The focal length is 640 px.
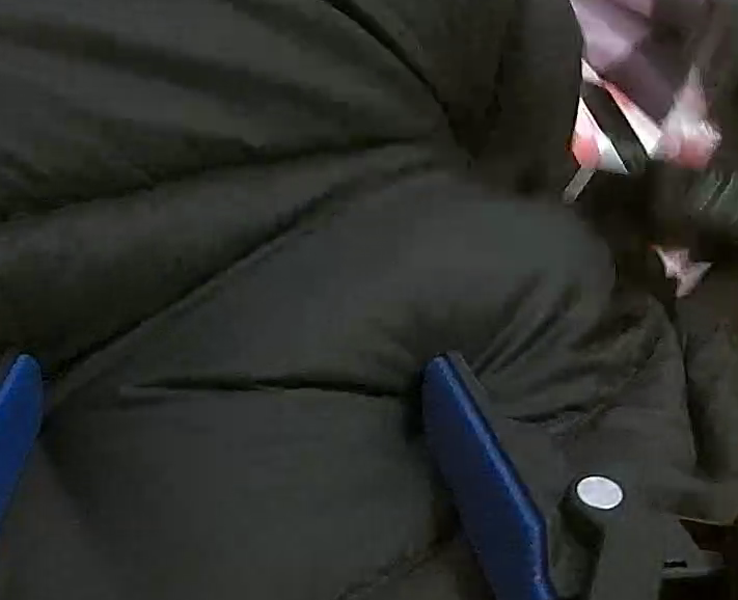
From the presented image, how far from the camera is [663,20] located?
0.509 m

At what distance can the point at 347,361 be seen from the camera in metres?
0.121

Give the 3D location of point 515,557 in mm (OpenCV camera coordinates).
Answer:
(21, 35, 82)

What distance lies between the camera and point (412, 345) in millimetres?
128

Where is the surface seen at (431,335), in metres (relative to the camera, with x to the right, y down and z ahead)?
(0.013, 0.007, 0.130)

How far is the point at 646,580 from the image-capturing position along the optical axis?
0.068 meters

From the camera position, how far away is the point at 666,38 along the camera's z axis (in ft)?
1.701

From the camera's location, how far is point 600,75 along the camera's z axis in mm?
541

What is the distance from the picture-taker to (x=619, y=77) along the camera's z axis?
540 millimetres

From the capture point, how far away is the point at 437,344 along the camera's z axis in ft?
0.429

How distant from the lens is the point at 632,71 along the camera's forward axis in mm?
535
